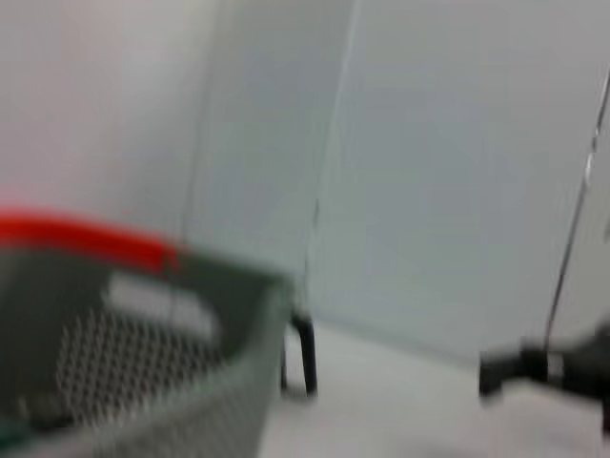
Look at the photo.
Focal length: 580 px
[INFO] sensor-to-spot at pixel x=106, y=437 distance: 0.205 m
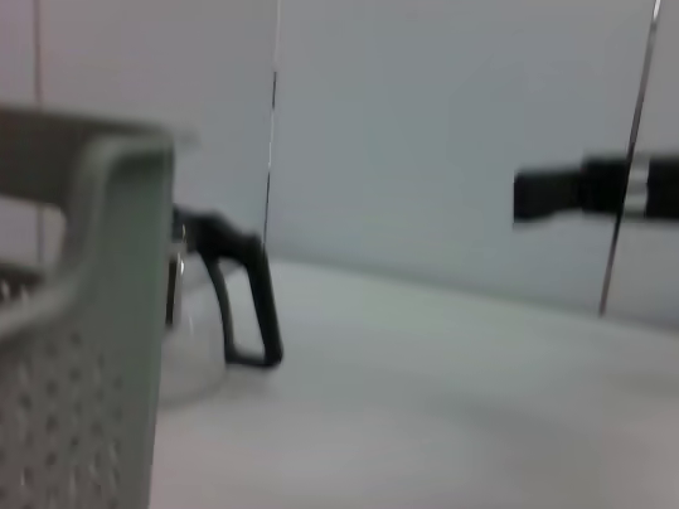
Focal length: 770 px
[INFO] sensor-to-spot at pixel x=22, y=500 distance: 0.206 m
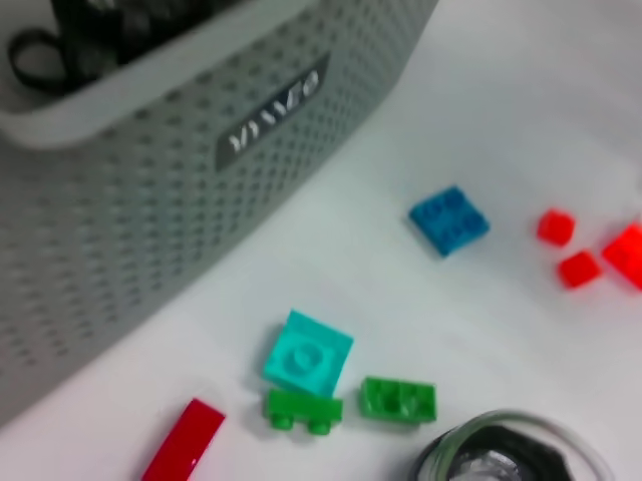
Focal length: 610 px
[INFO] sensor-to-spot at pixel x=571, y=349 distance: 0.309 m
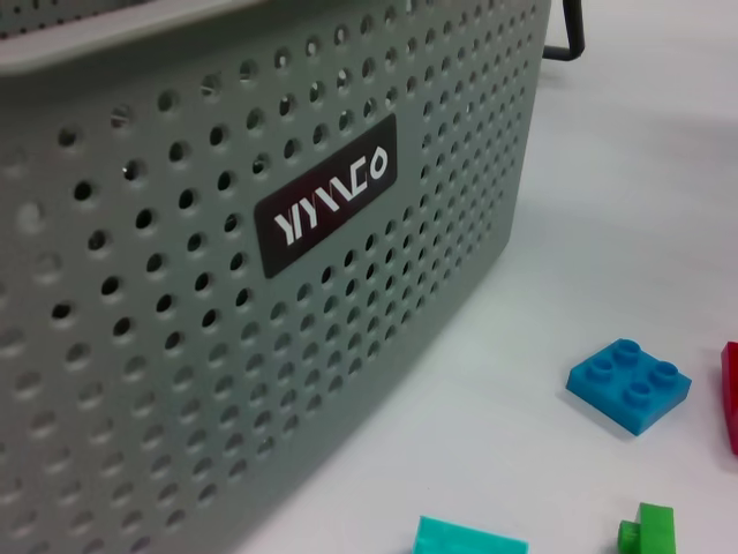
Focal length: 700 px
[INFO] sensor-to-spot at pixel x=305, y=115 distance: 0.162 m
